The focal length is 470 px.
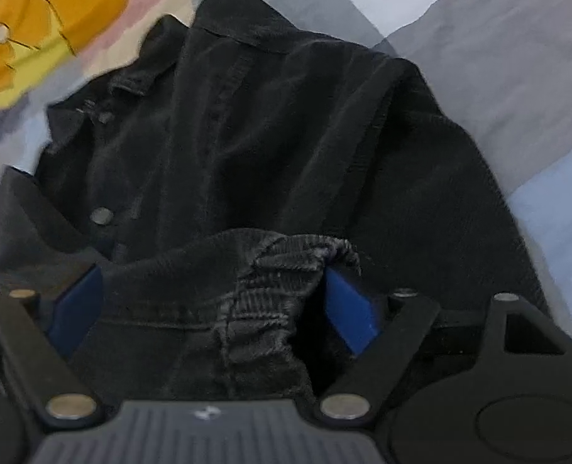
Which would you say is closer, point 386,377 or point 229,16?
point 386,377

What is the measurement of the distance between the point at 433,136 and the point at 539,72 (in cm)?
8.4

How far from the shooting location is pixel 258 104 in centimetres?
28.7

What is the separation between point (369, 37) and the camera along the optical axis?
0.338m

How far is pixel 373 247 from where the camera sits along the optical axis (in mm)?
226

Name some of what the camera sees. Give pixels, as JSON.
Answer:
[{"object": "gathered cuff", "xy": [278, 275]}]

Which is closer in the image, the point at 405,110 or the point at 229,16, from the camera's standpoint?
the point at 405,110

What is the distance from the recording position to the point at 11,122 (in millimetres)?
784

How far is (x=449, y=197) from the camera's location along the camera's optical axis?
8.52 inches

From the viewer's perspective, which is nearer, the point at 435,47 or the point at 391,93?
the point at 391,93

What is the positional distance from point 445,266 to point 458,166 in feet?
0.179

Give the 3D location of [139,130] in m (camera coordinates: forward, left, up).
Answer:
(0.393, 0.131, 0.090)

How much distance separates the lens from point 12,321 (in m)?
0.075

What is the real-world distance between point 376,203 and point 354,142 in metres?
0.033

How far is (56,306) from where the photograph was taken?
0.089 meters

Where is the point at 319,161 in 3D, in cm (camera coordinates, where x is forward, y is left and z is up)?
(24.2, -1.8, 3.7)

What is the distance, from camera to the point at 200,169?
0.878 feet

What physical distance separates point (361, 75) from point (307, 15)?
187mm
